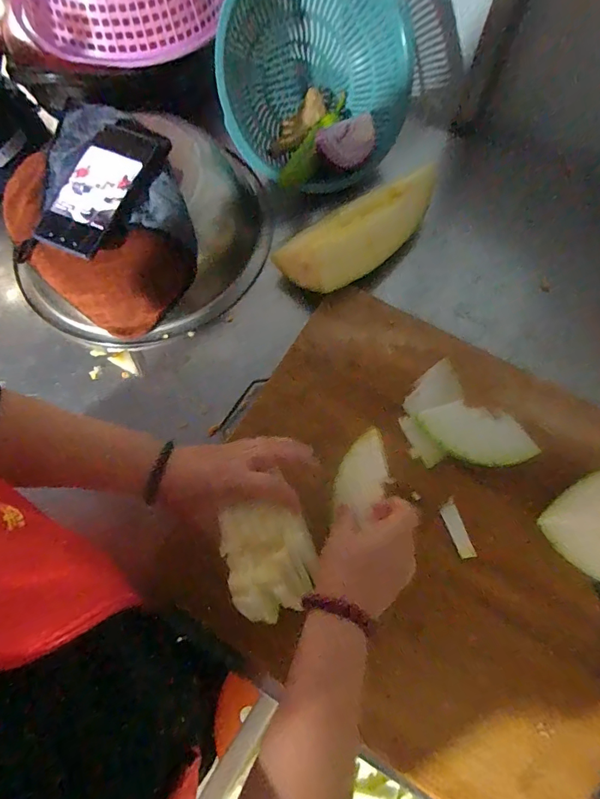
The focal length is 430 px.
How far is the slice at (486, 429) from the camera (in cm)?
47.8
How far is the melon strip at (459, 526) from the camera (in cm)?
45.9
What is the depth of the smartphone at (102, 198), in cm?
50.6
